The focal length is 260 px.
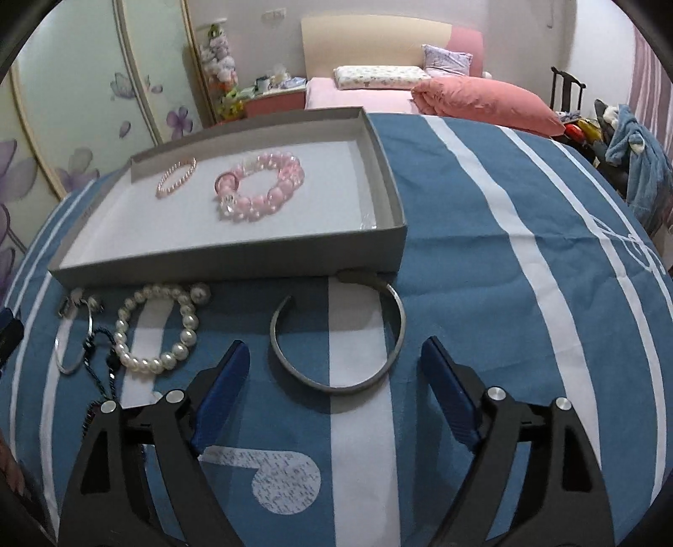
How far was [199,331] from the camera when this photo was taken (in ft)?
0.43

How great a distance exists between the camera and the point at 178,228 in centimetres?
18.6

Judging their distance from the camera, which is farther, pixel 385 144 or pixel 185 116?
pixel 185 116

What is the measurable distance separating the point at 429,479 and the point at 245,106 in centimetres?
205.8

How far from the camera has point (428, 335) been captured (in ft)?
0.40

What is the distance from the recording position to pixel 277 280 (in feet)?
0.49

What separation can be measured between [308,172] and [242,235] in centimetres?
8.6

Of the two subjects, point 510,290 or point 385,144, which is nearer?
point 510,290

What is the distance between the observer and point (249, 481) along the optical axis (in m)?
0.08

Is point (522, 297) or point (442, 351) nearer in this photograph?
point (442, 351)

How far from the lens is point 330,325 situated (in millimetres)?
130

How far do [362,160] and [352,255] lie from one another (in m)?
0.13

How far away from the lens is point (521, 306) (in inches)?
4.96

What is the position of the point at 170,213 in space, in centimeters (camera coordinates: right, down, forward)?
(-15.5, -5.6, 20.2)

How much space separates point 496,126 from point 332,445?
0.45 meters

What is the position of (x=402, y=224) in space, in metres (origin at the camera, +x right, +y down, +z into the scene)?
(0.032, -0.024, 0.123)

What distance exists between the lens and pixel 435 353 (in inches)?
3.85

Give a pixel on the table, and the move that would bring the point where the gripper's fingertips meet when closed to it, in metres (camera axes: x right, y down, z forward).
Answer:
(484, 295), offset (0.085, -0.024, 0.004)
